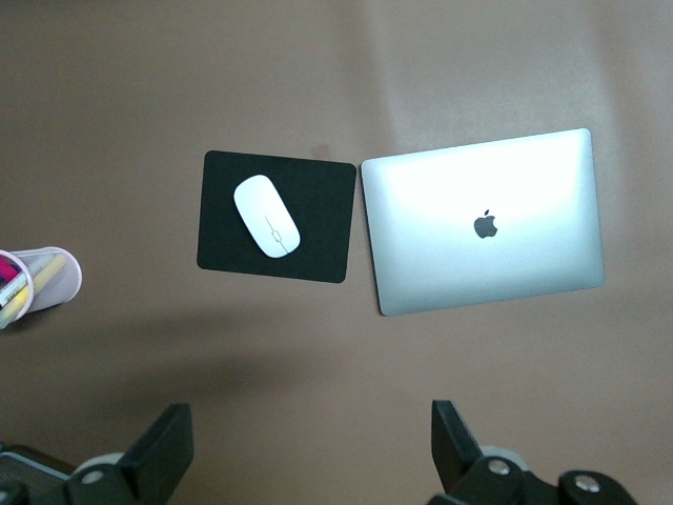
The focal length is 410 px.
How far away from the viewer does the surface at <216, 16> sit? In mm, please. 537mm
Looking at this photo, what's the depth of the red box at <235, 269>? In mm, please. No red box in view, so I can't say.
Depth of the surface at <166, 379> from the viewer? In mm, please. 578mm
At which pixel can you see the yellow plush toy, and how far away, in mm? No yellow plush toy in view, so I can't say.
